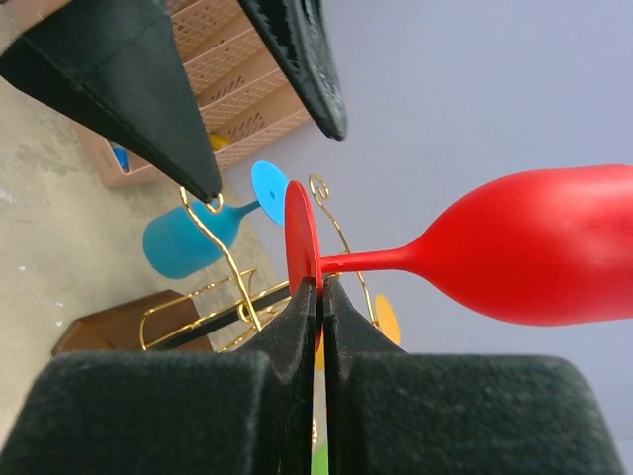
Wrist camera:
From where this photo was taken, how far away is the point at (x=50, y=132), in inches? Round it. 20 inches
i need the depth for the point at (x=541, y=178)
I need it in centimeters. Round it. 17 centimeters
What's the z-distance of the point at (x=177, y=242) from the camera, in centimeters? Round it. 43 centimeters
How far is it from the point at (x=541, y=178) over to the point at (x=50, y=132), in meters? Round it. 0.59 meters
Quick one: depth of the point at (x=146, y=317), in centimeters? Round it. 52 centimeters
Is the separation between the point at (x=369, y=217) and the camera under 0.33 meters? no
